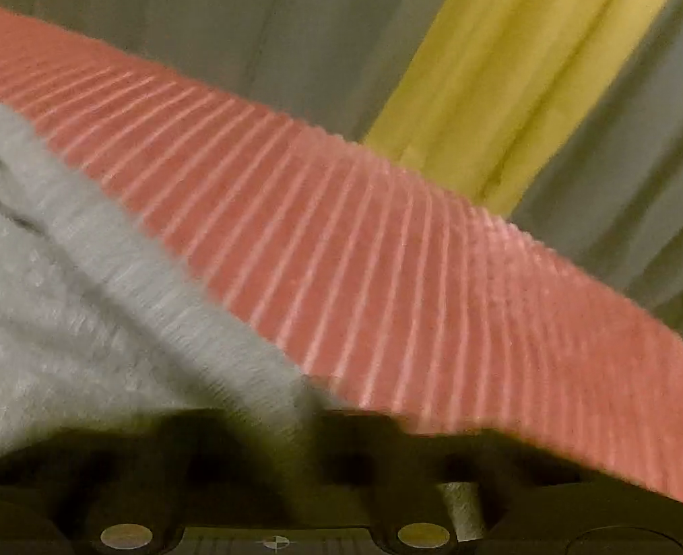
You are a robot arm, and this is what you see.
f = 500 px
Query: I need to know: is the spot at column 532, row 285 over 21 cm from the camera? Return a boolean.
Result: true
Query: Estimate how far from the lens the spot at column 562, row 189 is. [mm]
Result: 987 mm
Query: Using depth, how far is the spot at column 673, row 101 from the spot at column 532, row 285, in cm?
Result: 80.6 cm
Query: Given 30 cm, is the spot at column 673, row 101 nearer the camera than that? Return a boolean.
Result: false
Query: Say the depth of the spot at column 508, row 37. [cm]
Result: 80.3 cm
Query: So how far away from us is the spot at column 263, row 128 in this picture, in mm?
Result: 302 mm
